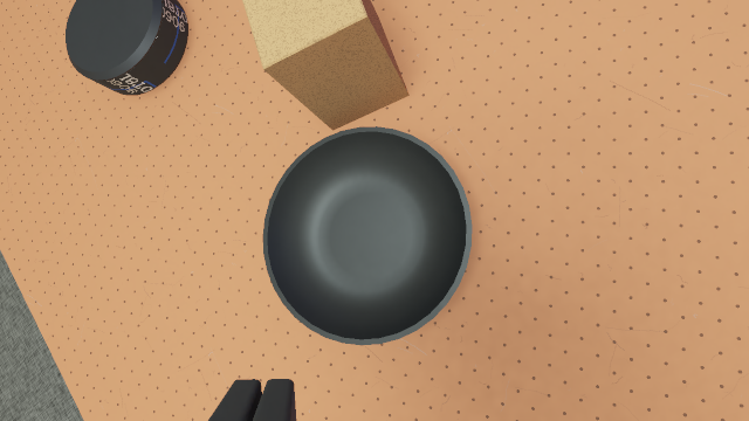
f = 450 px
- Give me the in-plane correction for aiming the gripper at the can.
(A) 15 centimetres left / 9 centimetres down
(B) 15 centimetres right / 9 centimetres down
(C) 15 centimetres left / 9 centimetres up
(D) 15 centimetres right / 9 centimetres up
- (C) 15 centimetres left / 9 centimetres up
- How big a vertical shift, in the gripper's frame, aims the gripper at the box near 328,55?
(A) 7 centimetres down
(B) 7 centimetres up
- (B) 7 centimetres up
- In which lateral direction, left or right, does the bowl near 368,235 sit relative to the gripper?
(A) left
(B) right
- (B) right
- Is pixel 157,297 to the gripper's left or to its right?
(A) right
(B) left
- (B) left
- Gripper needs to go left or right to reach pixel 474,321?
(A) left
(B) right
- (B) right
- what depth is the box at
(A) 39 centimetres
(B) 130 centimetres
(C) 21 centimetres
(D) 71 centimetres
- (C) 21 centimetres
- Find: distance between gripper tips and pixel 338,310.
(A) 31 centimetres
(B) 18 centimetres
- (B) 18 centimetres
